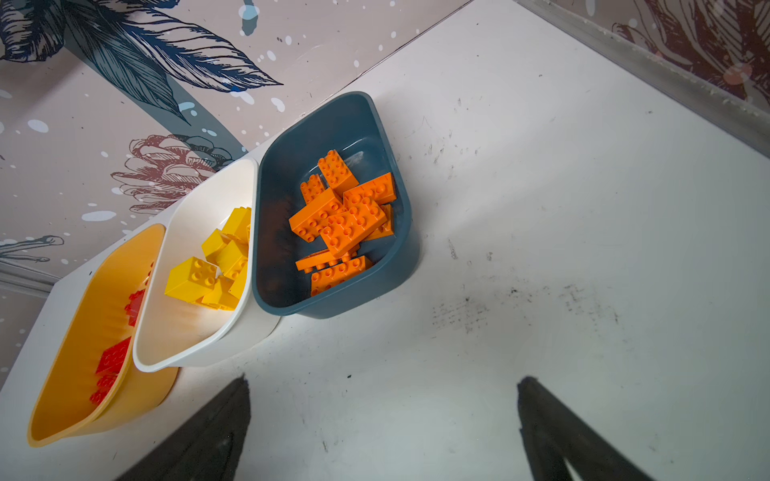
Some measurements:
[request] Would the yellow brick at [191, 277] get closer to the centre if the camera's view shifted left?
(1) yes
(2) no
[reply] (1) yes
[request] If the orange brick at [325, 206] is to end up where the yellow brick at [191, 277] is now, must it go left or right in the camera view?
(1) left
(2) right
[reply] (1) left
